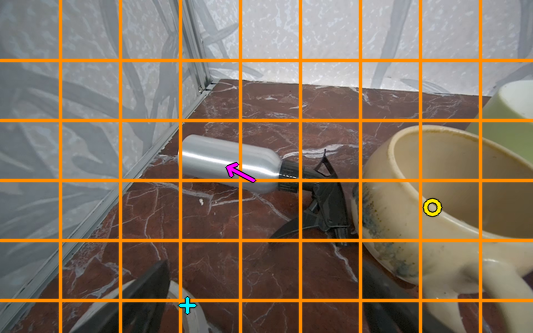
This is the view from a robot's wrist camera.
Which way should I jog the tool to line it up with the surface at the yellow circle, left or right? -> right
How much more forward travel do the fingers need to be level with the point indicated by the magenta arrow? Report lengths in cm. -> ~11.3 cm
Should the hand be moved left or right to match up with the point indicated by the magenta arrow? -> left
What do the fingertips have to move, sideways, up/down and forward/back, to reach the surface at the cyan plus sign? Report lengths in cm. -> left 5.3 cm, down 5.2 cm, forward 1.5 cm
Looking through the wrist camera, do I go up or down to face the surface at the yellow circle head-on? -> up
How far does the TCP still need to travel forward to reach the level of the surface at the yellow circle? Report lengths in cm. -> ~1.7 cm
